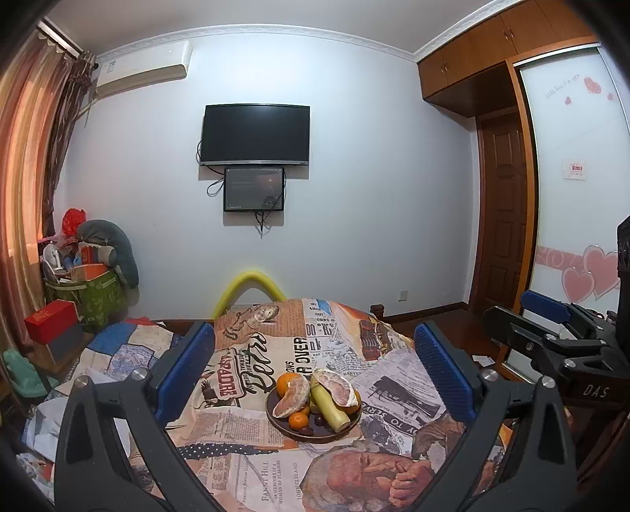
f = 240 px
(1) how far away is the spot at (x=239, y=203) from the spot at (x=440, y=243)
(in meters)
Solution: 1.739 meters.
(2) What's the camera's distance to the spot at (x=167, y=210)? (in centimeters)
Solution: 142.2 centimeters.
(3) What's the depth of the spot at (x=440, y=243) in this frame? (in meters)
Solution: 2.026 meters.
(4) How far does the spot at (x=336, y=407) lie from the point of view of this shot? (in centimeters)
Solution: 36.9 centimeters.
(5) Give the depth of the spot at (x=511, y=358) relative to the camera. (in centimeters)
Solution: 103.4 centimeters.
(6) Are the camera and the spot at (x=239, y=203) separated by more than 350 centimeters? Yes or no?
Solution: No.
